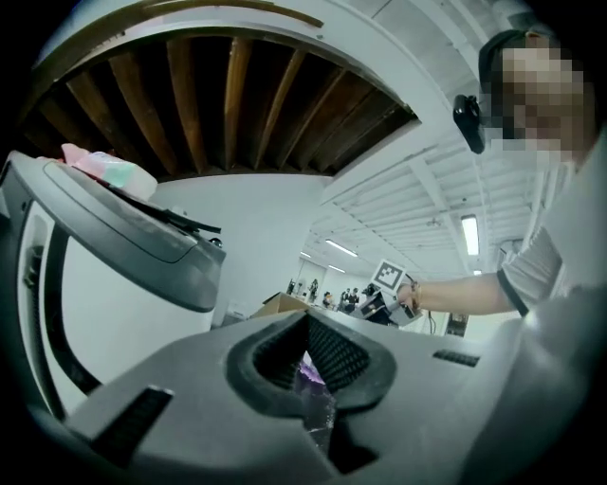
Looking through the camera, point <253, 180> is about 1.42 metres away.
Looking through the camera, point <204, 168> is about 1.16 metres away.
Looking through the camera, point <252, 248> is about 1.39 metres away.
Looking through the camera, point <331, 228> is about 3.69 metres away.
